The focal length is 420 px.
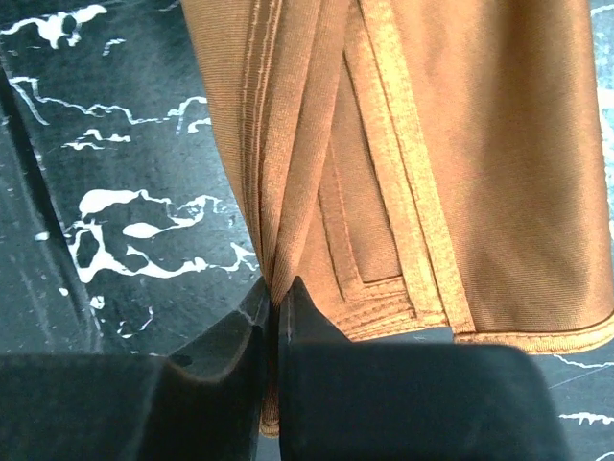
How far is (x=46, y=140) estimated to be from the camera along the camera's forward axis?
16.0 cm

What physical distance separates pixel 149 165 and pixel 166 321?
6.8 centimetres

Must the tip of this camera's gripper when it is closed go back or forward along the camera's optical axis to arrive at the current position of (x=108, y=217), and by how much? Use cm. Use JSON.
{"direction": "forward", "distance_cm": 1.9}

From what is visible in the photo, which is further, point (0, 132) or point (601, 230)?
point (0, 132)

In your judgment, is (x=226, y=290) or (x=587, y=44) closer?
(x=587, y=44)

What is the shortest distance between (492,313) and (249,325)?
0.10 metres

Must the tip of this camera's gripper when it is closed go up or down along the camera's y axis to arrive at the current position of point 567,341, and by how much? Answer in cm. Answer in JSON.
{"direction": "down", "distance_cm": 1.9}

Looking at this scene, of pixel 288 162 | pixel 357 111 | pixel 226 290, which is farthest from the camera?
pixel 226 290

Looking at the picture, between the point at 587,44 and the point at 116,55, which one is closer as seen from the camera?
the point at 587,44

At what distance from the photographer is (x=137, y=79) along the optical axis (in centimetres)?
14.9

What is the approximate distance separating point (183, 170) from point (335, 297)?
0.08 m

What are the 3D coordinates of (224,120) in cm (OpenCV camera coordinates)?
(-2.5, -3.4, 12.8)

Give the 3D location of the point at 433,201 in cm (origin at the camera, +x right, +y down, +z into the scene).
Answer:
(4.6, -1.1, 15.1)

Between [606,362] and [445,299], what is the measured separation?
0.07m

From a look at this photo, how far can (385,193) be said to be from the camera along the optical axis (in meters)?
0.15

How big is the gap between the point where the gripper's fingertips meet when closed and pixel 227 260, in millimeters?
30

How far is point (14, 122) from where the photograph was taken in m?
0.16

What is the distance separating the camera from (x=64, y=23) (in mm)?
145

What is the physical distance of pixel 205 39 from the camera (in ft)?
0.40

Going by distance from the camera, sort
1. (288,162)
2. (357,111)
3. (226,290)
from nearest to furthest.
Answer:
(288,162) < (357,111) < (226,290)

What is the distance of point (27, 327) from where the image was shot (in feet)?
0.63

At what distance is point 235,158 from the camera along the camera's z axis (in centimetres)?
12.9

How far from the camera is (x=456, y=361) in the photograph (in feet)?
0.11

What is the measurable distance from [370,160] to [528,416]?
12.6 cm

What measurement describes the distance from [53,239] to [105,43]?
0.08 m

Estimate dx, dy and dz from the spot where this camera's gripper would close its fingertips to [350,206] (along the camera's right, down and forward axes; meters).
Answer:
(0.027, -0.028, 0.007)

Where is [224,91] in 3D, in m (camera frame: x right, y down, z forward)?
(-0.025, -0.042, 0.125)
